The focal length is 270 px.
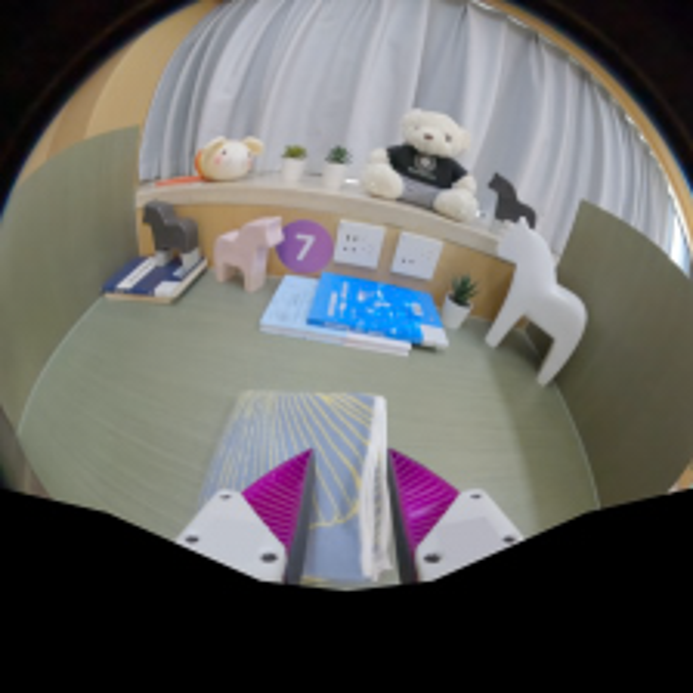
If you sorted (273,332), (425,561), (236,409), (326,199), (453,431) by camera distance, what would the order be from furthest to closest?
(326,199) → (273,332) → (453,431) → (236,409) → (425,561)

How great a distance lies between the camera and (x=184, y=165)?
0.717m

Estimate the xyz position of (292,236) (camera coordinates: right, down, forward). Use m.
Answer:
(-0.110, -0.219, 0.507)

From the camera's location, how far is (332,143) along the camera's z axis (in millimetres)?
746

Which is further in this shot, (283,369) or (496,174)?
(496,174)

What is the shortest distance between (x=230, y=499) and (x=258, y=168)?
978 mm

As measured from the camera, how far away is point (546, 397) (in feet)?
1.373

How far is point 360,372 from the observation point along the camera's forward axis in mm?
394

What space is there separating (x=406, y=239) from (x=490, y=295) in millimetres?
240

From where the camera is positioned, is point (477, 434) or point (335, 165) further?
point (335, 165)

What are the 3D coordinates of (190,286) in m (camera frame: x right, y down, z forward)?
(-0.326, -0.124, 0.486)

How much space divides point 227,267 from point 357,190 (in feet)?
1.076

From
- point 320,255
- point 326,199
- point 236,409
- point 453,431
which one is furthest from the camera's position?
point 320,255

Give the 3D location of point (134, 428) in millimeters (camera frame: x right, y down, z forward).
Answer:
(-265, 103, 244)

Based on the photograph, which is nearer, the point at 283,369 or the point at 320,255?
the point at 283,369

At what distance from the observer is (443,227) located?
1.546ft

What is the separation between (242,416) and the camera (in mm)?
289

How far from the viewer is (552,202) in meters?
0.701

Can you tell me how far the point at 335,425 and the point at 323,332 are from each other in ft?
0.576

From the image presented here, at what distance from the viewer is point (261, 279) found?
0.515 m

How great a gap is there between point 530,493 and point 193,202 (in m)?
0.802

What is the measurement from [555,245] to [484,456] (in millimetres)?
1128

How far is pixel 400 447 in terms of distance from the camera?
30.9 centimetres
